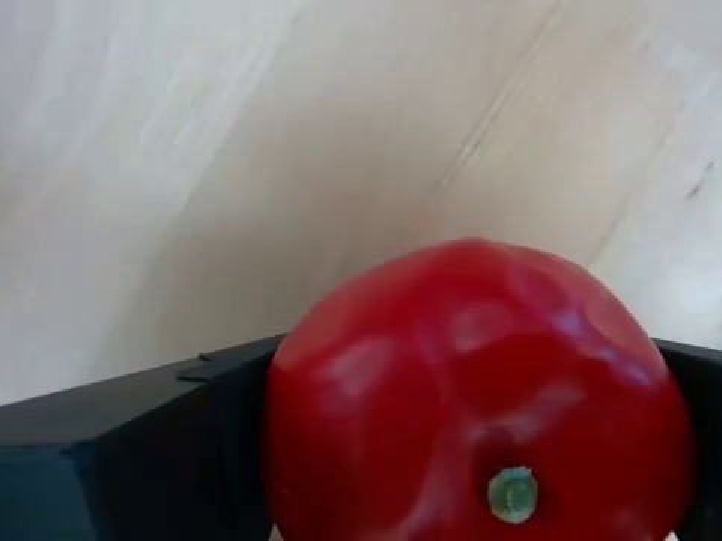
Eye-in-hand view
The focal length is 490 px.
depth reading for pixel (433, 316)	6.9 centimeters
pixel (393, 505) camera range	6.7 centimeters
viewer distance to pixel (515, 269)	7.3 centimeters
